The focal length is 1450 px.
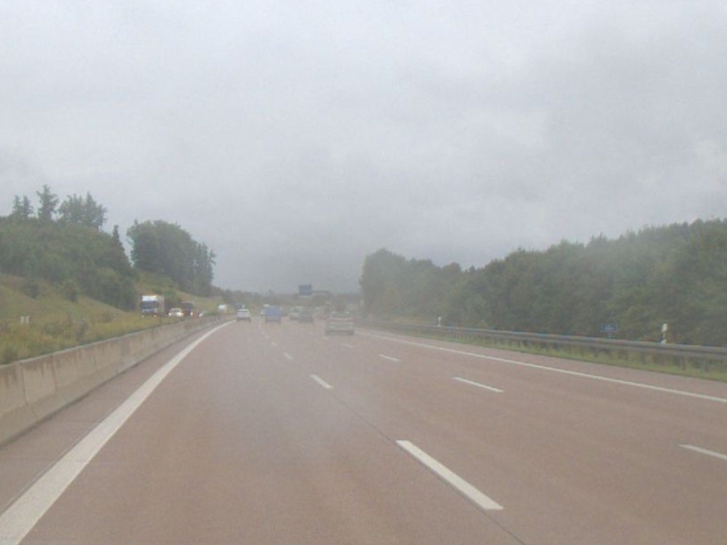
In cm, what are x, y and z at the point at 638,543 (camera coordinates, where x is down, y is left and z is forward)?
(176, -185, 998)

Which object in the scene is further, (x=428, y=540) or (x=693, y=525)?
(x=693, y=525)

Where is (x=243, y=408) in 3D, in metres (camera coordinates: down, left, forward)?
(2.03, 1.88, 22.53)

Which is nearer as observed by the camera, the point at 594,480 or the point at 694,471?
the point at 594,480

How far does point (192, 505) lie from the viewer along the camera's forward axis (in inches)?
448

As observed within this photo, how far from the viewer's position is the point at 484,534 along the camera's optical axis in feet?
33.3

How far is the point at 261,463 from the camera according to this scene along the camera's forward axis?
1459 centimetres

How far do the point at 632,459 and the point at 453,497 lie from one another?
14.0ft

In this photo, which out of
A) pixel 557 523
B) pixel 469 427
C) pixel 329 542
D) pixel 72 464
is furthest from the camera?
pixel 469 427

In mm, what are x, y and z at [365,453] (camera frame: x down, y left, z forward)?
(1878, -18, 15826)

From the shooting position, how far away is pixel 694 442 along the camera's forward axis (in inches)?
709

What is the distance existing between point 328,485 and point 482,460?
3.06 metres

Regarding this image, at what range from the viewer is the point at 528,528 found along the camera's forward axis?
416 inches

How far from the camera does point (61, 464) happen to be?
14.1m

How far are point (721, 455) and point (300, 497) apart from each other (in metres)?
6.35

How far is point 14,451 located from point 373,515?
5.62 meters

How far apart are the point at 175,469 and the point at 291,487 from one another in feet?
6.17

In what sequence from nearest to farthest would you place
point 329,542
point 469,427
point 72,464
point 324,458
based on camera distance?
point 329,542 < point 72,464 < point 324,458 < point 469,427

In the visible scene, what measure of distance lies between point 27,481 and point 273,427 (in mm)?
6638

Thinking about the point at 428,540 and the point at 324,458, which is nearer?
the point at 428,540

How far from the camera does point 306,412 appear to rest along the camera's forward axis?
22043 millimetres

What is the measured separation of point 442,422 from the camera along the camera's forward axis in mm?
20393

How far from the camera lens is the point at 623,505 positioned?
39.4 ft
